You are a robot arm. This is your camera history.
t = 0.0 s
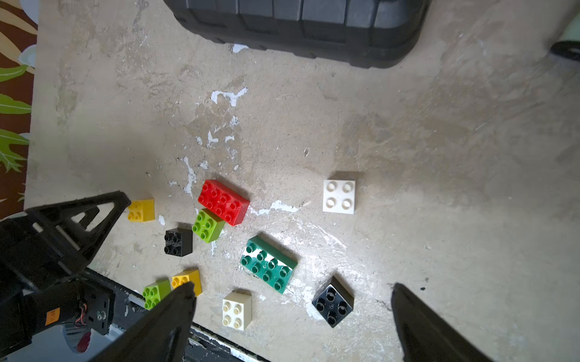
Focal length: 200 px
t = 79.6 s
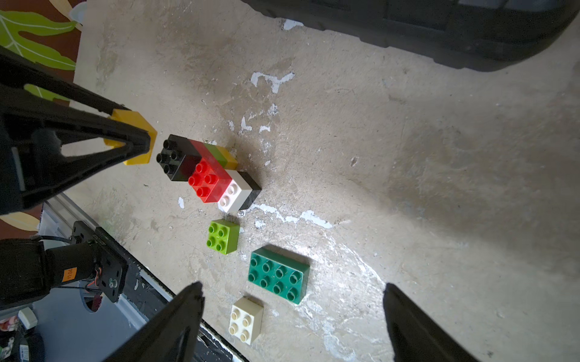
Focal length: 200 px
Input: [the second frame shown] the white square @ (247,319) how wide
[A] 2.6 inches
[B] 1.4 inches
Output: [B]
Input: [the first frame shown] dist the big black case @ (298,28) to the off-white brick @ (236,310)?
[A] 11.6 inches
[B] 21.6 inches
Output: [A]
